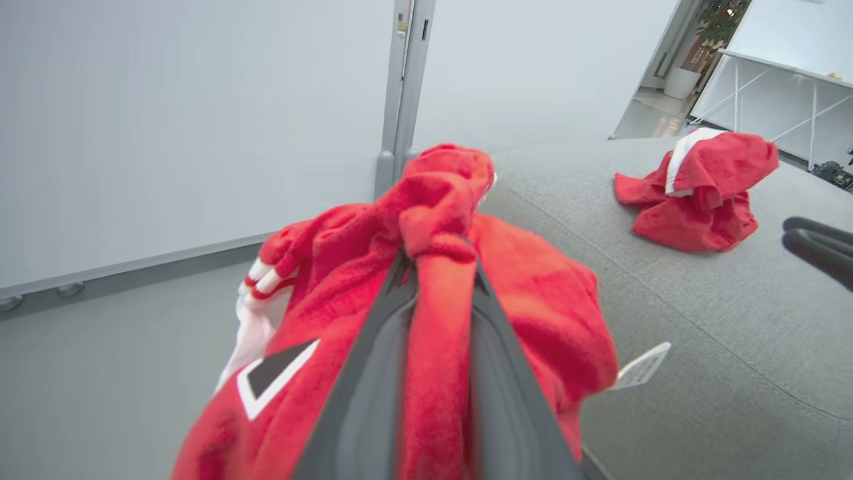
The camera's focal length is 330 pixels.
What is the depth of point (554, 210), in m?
0.430
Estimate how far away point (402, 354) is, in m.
0.066
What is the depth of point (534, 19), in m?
0.739
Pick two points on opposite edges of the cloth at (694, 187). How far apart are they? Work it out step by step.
True size ~ 14.3 cm
Edges: (685, 251), (703, 128)
Size in pixels = sqrt((703 - 685)**2 + (251 - 128)**2) = 124 px
